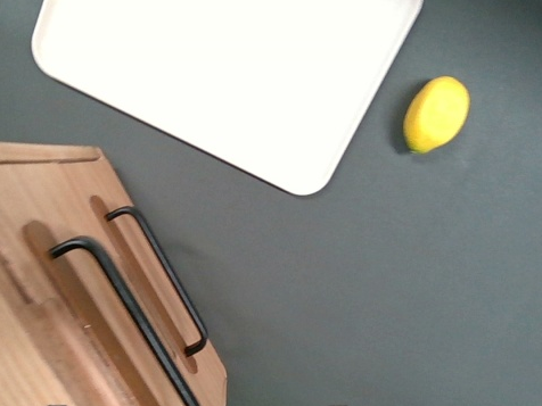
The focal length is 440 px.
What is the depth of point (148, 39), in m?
0.499
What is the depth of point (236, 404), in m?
0.622
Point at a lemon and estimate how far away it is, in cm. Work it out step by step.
Pixel: (437, 110)
Edges: (416, 96), (454, 135)
Apparent size = √((454 - 416)² + (135 - 96)²) = 54 px
Real size ≈ 6.0 cm
Distance = focal length · real size / apparent size = 440 · 6.0 / 54 = 48.9 cm
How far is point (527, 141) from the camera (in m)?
0.511
